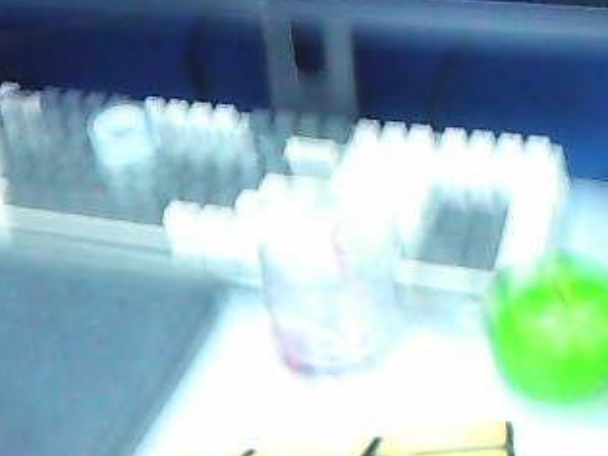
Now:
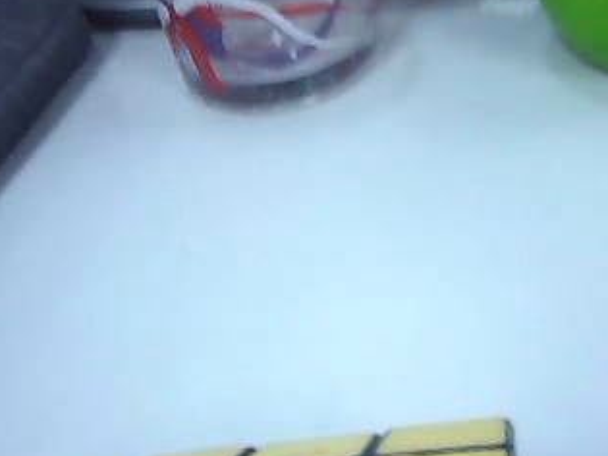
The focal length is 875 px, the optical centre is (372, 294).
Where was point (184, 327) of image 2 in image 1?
out of view
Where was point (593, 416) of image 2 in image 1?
out of view
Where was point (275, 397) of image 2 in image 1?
out of view
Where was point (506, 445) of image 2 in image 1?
on the gripper
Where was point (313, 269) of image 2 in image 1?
out of view
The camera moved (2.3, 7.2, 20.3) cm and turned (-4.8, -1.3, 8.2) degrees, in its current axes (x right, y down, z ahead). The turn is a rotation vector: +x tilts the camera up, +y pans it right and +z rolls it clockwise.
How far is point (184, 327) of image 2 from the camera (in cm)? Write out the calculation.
Match in image 1: out of view, so can't triangulate
Depth ≈ 22.2 cm
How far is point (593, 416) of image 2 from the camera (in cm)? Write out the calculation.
Match in image 1: out of view, so can't triangulate
Depth ≈ 18.3 cm
